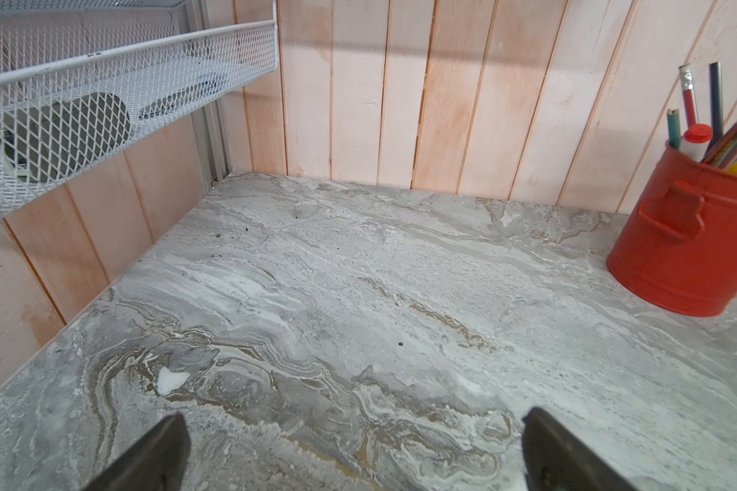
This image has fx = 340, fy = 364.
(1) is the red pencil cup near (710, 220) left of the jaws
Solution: no
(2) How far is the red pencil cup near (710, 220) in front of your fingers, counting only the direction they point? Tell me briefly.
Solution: About 16.5 centimeters along the axis.
